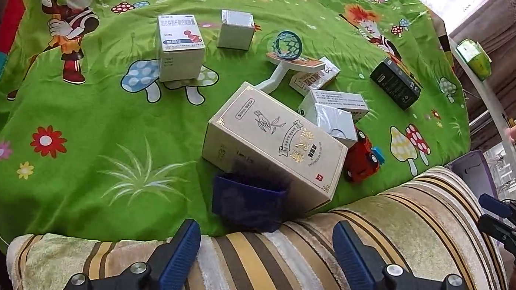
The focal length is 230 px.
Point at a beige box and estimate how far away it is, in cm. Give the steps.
Pixel: (255, 137)
Edges: (217, 113), (334, 191)
Size in pixels = √((334 − 217)² + (191 − 113)²) = 141 px
Real size ≈ 9.5 cm
Depth = focal length × real size / size in pixels = 230 × 9.5 / 141 = 15.5 cm
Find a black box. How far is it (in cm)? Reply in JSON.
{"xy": [387, 75], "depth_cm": 30.6}
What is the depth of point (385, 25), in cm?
45.0
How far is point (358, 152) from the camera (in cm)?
20.7
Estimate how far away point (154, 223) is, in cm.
14.5
